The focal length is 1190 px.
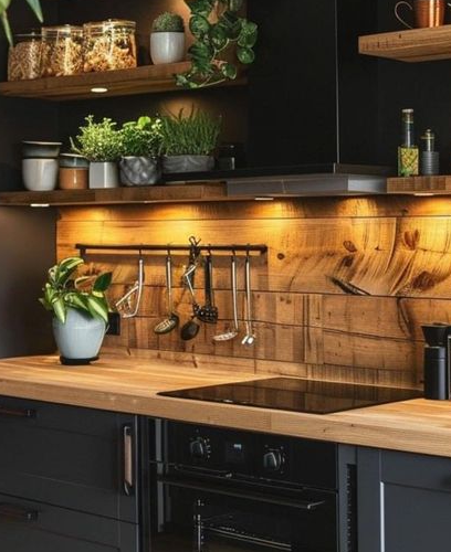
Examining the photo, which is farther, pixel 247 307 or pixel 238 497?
pixel 247 307

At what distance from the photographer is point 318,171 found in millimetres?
3444

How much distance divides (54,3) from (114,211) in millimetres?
899

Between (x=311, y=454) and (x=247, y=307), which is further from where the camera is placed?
(x=247, y=307)

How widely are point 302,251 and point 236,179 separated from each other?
0.38 meters

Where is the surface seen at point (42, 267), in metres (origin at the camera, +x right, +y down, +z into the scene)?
(-0.72, -0.03, 4.74)

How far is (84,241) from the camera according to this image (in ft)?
15.5

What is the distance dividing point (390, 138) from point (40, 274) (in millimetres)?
1671

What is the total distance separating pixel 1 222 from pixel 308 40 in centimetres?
158

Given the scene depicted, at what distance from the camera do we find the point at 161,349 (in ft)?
14.5

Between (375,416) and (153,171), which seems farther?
(153,171)

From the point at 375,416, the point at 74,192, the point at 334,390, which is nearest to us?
the point at 375,416

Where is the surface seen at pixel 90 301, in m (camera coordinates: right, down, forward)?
(-0.48, 0.09, 4.24)

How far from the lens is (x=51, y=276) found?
14.2 ft

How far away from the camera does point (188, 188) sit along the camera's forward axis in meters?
3.95

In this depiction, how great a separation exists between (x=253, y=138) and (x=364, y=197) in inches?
15.6

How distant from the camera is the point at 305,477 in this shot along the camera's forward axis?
124 inches

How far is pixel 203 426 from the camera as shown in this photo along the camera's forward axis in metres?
3.40

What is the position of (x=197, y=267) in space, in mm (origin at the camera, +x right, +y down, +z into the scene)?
(-100, -30, 4269)

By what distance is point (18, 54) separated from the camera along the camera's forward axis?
4.50m

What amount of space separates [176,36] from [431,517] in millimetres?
1980

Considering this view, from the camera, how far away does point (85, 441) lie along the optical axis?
3740mm

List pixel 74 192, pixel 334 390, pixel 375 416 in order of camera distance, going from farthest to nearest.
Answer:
1. pixel 74 192
2. pixel 334 390
3. pixel 375 416
